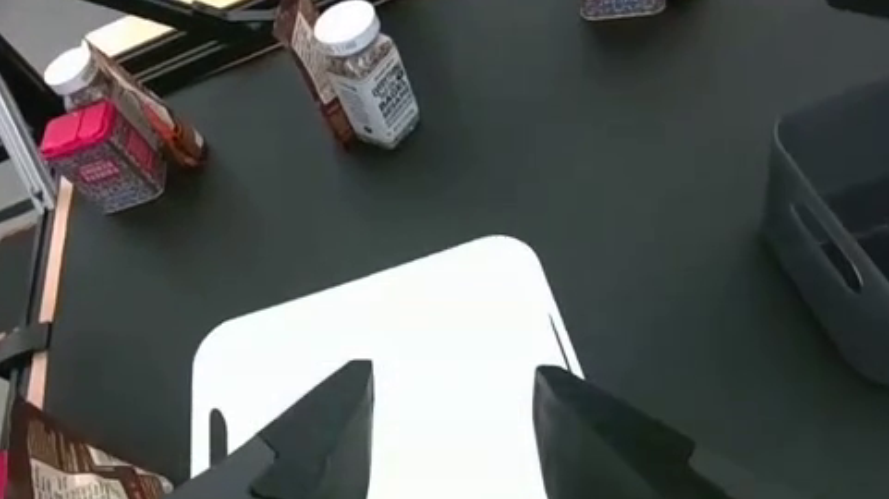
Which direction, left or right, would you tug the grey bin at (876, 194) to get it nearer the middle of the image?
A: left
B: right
A: left
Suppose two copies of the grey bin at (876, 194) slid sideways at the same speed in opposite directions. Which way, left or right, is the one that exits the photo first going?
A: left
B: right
B: right
